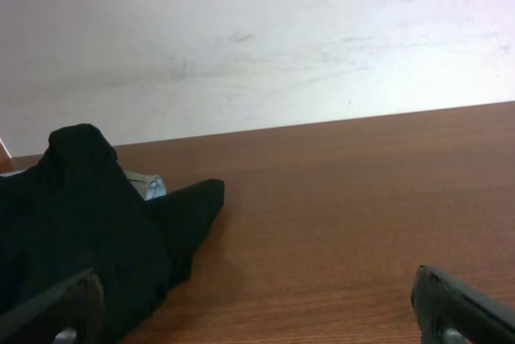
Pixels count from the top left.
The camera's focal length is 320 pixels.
What forward distance along the approach axis separates the fingertips from the garment at 38,224 in centimeters? No need to be exact. Digits only. Answer: 16
Please say whether the garment at 38,224 lies to the right of the robot's hand. Answer: No
